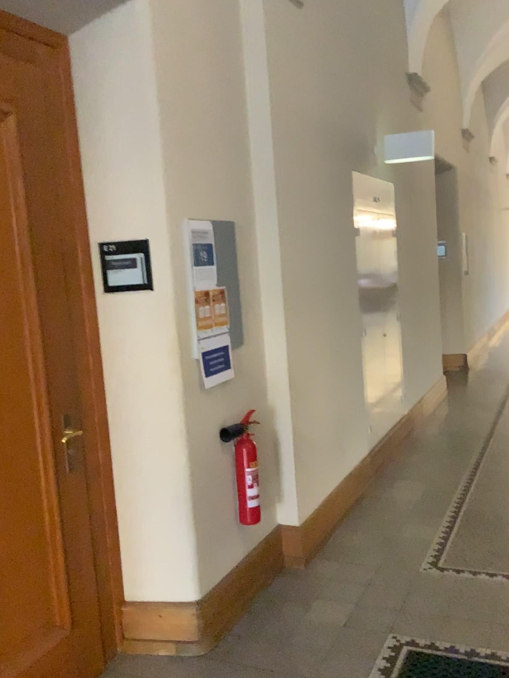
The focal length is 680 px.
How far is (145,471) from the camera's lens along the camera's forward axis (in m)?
2.88

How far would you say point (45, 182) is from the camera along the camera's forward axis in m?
2.56

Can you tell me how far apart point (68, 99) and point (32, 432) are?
132 cm

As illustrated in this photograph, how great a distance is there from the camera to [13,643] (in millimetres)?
2376

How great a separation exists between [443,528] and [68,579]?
2206mm

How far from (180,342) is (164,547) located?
2.87 feet

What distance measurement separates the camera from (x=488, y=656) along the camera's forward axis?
2.67 metres

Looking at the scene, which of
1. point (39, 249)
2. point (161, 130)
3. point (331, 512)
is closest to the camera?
point (39, 249)

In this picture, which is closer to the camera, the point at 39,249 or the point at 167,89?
the point at 39,249

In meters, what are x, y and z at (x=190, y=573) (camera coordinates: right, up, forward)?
(-0.27, -0.99, 2.90)

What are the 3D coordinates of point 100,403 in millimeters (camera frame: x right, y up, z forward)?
(-646, -271, 2870)

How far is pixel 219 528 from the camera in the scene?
3145 millimetres

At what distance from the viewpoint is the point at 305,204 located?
3.93 m

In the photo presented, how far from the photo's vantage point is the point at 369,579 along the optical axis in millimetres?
3385

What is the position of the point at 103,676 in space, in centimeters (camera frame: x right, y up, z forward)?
(-61, -136, 277)

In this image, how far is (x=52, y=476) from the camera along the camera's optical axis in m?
2.54

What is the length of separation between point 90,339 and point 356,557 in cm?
190

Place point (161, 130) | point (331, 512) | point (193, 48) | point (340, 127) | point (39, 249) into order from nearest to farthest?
point (39, 249) < point (161, 130) < point (193, 48) < point (331, 512) < point (340, 127)

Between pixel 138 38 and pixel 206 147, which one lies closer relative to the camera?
pixel 138 38

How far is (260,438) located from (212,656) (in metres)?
1.11

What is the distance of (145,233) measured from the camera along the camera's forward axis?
276 cm

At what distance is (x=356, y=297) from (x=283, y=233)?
4.55ft
